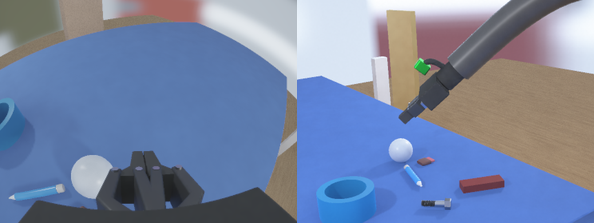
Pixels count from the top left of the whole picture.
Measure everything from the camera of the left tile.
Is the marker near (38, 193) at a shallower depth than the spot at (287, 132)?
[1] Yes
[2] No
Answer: 1
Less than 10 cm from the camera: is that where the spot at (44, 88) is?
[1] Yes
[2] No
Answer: 2
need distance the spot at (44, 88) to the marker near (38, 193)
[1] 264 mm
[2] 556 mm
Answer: 1
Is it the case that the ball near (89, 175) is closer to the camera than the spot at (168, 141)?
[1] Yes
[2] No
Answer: 1
